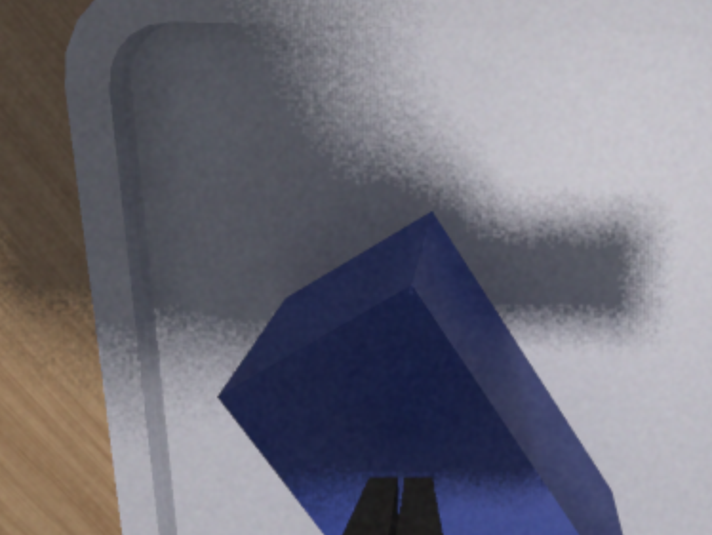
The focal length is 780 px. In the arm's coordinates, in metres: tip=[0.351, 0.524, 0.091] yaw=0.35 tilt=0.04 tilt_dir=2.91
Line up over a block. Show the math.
Block: pixel (461, 419)
Going straight down, the gripper lands at: (407, 464)
Offset right in the image ≈ 0.008 m
Offset up in the image ≈ 0.008 m
Image right, in the arm's axes = (cos(yaw), sin(yaw)) = (cos(0.35), sin(0.35)) = (0.939, 0.343)
Image up, in the arm's axes = (-sin(yaw), cos(yaw)) = (-0.343, 0.939)
Move = offset right · image right + offset up · image up = 0.008 · (0.939, 0.343) + 0.008 · (-0.343, 0.939) = (0.005, 0.010) m
New position = tip + move = (0.351, 0.524) + (0.005, 0.010) = (0.356, 0.534) m
Distance to move = √(0.005² + 0.010²) = 0.011 m
Lined up before the move (within 0.02 m)? 0.011 < 0.02, so yes
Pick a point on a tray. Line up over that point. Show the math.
Tray: pixel (570, 219)
Going straight down, the gripper lands at: (407, 464)
Offset right in the image ≈ 0.026 m
Offset up in the image ≈ 0.027 m
Image right, in the arm's axes = (cos(yaw), sin(yaw)) = (cos(0.35), sin(0.35)) = (0.939, 0.343)
Image up, in the arm's axes = (-sin(yaw), cos(yaw)) = (-0.343, 0.939)
Move = offset right · image right + offset up · image up = 0.026 · (0.939, 0.343) + 0.027 · (-0.343, 0.939) = (0.015, 0.034) m
New position = tip + move = (0.351, 0.524) + (0.015, 0.034) = (0.366, 0.558) m
Distance to move = √(0.015² + 0.034²) = 0.037 m
Lined up before the move (within 0.02 m)? 0.037 ≥ 0.02, so no
